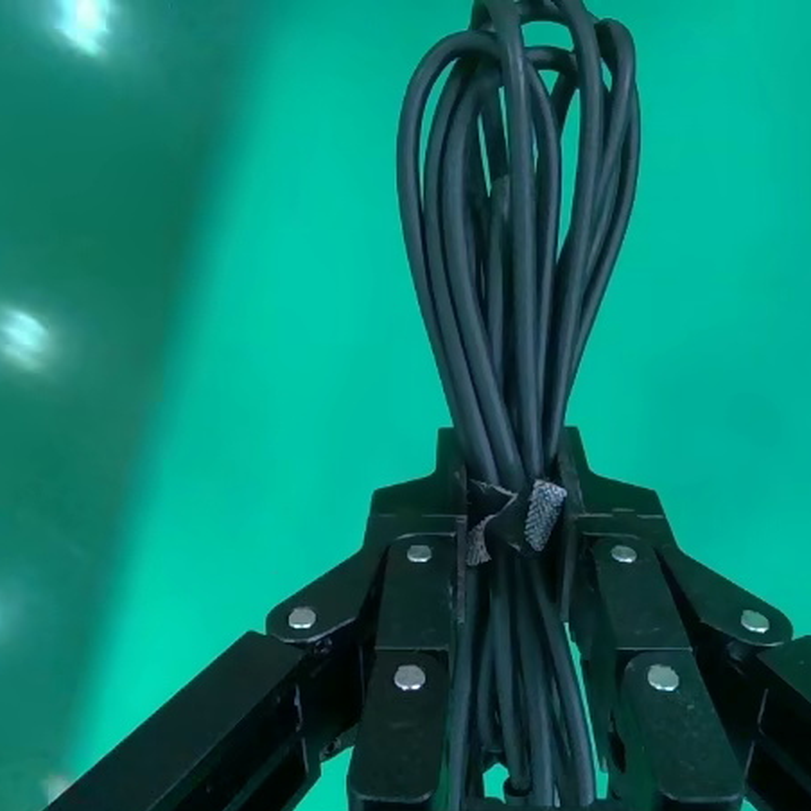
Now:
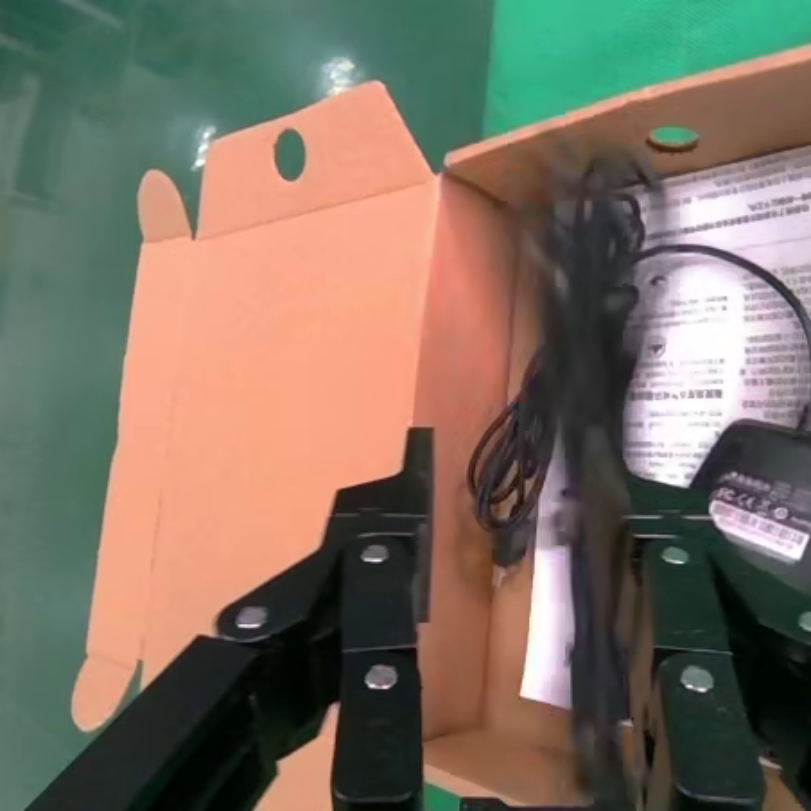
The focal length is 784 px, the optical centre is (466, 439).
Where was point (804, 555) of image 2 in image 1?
out of view
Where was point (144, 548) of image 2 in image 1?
out of view
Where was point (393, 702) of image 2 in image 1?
on the gripper
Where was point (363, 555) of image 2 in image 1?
on the gripper
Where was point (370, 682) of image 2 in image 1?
on the gripper
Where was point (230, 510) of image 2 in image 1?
out of view
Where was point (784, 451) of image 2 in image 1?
out of view
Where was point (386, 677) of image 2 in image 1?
on the gripper
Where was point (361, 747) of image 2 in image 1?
on the gripper
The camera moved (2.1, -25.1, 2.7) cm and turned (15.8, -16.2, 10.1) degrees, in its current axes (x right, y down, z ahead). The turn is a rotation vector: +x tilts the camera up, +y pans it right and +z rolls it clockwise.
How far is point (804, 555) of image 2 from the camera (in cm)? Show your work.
Same point in image 1: out of view, so can't triangulate
Depth ≈ 22.3 cm
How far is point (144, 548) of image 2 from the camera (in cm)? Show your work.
Same point in image 1: out of view, so can't triangulate
Depth ≈ 41.9 cm
